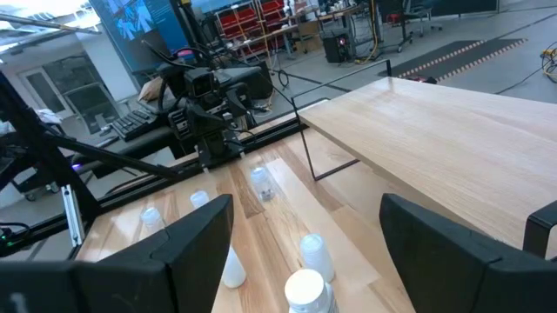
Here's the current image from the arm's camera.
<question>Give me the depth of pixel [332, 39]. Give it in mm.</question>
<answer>It's about 4401 millimeters away.</answer>
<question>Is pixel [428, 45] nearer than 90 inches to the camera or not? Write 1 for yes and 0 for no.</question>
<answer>0</answer>
